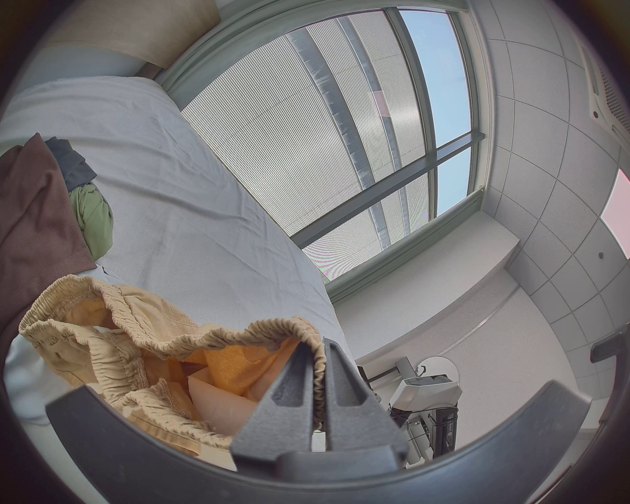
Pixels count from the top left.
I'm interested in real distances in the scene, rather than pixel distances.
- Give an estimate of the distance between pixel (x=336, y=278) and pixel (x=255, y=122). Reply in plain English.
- Going straight from pixel (x=336, y=278) to pixel (x=255, y=122) covers 1.70 meters.
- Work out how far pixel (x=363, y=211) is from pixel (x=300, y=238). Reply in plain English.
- The vector from pixel (x=363, y=211) to pixel (x=300, y=238) has a length of 0.65 meters.
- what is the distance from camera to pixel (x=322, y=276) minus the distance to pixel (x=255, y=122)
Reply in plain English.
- Depth-wise, pixel (x=322, y=276) exceeds pixel (x=255, y=122) by 1.07 meters.
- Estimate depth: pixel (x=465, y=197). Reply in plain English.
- The range from the camera to pixel (x=465, y=197) is 1.92 meters.
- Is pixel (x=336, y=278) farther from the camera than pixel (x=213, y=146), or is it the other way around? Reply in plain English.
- Comparing pixel (x=336, y=278) with pixel (x=213, y=146), the object at greater depth is pixel (x=336, y=278).
